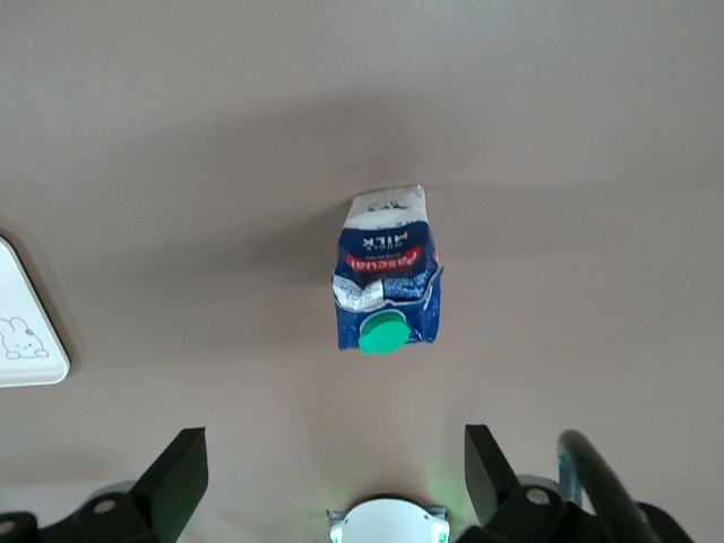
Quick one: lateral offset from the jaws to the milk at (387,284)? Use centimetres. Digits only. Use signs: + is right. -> +2.6
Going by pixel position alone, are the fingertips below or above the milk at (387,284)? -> below
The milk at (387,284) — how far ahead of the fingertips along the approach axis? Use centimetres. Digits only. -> 11.9
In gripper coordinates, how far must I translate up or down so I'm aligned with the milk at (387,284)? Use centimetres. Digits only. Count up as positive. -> +3.9
